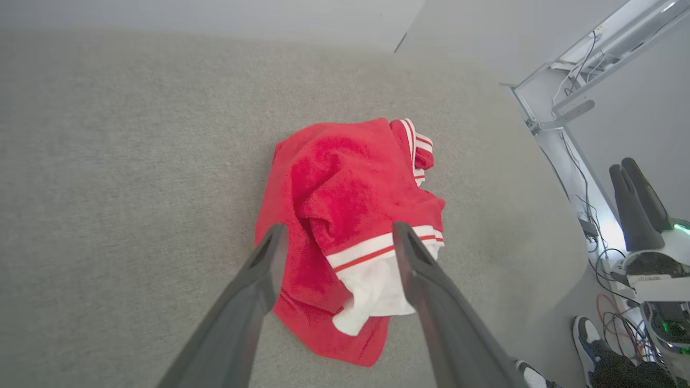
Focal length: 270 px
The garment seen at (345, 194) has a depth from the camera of nineteen centimetres.
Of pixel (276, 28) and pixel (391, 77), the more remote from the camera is pixel (276, 28).
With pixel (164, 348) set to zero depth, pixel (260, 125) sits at ten centimetres.
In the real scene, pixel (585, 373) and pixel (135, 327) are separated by one hundred thirty-two centimetres, point to point.
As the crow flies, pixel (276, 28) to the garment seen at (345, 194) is forty-nine centimetres.
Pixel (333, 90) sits thirty-five centimetres from the camera.
